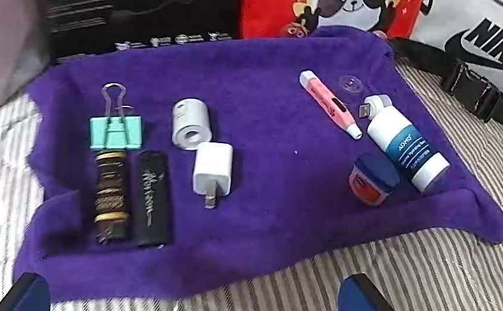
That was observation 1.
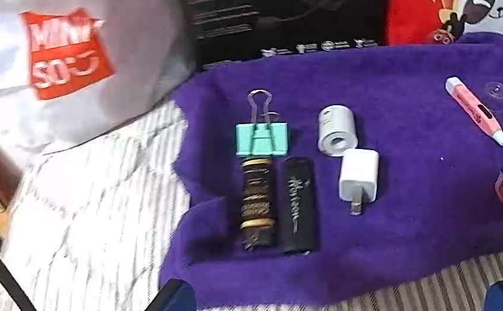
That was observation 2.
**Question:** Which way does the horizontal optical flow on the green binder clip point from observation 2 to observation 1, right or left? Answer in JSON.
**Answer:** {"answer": "left"}

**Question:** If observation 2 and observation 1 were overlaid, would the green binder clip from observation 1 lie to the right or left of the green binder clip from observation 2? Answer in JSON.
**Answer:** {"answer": "left"}

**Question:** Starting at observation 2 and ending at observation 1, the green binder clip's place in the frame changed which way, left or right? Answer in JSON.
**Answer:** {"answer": "left"}

